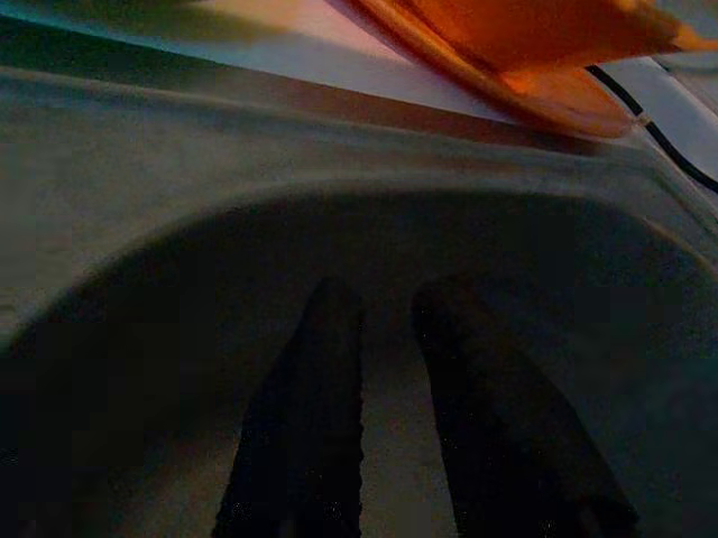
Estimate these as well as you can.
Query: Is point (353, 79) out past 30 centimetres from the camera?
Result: No.
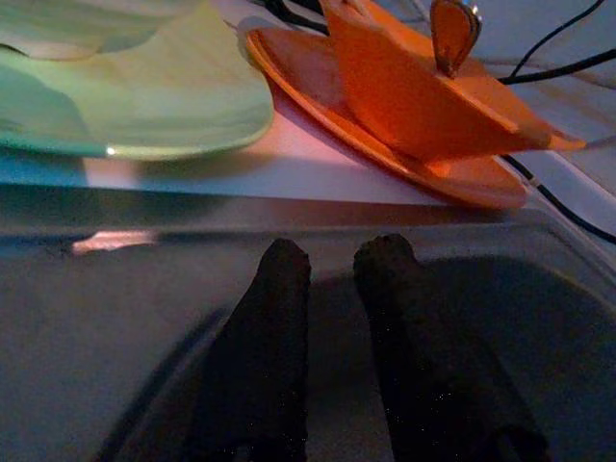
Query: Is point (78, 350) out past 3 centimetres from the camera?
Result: Yes.
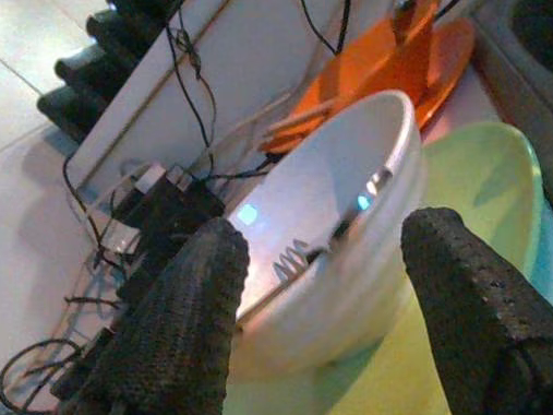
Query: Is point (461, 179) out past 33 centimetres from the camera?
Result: No.
